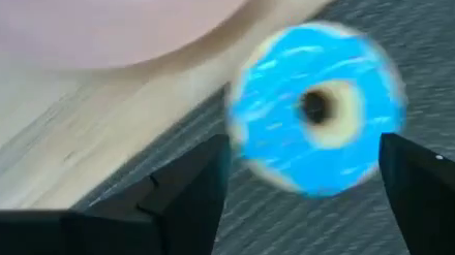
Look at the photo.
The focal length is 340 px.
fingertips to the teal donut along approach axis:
5.0 cm
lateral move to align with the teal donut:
right: 0.8 cm
